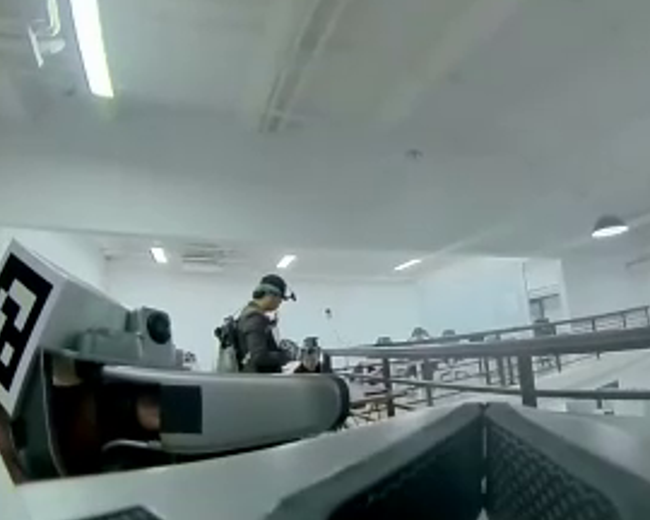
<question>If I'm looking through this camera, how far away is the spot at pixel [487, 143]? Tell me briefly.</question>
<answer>The spot at pixel [487, 143] sits 4.24 m from the camera.</answer>
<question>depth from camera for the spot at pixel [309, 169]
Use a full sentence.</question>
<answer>From the look of it, the spot at pixel [309, 169] is 4.51 m from the camera.</answer>
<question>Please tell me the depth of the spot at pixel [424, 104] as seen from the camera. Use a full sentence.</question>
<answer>From the lens, the spot at pixel [424, 104] is about 3.72 m away.</answer>
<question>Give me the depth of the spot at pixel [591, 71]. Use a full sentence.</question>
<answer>The spot at pixel [591, 71] appears at a camera distance of 2.73 m.</answer>
